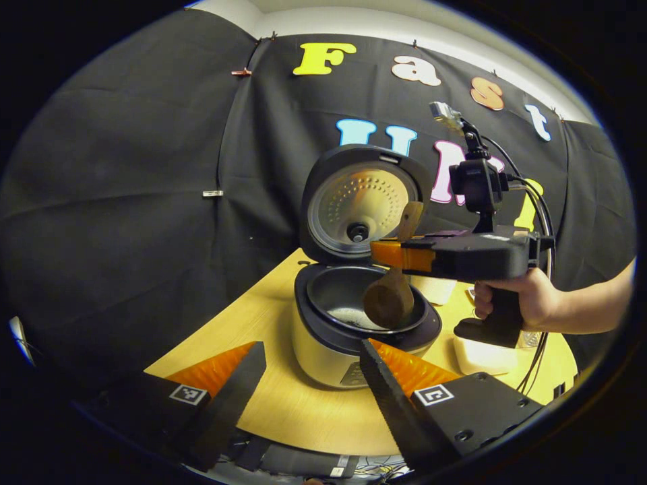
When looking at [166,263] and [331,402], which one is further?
[166,263]

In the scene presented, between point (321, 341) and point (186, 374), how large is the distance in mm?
180

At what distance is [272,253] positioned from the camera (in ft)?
3.062

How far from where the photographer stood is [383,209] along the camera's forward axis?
37.8 cm

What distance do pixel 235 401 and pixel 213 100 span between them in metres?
1.008

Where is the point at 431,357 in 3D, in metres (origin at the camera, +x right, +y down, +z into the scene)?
(0.236, 0.275, 0.357)

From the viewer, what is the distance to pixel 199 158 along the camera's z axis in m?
0.674

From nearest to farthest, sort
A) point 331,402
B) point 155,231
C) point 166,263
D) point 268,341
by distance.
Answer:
point 331,402, point 268,341, point 155,231, point 166,263

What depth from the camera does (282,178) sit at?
0.828 m

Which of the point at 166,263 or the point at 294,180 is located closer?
the point at 166,263

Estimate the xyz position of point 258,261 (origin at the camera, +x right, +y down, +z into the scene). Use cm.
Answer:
(-29.6, 9.5, 94.6)

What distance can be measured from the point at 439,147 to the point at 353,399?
0.947m

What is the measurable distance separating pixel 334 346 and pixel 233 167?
2.841 ft

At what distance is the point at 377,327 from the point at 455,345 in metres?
0.204

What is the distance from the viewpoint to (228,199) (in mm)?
835

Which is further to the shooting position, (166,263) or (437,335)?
(166,263)

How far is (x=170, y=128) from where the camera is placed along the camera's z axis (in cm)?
49.4

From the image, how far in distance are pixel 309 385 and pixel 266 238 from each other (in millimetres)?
734

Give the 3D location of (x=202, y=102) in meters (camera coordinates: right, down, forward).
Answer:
(-0.457, -0.628, 0.562)

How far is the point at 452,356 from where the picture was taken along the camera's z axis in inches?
13.83

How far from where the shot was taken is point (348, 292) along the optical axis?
16.65 inches

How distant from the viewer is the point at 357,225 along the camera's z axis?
1.282 feet

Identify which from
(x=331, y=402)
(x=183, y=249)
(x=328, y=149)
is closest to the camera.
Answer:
(x=331, y=402)
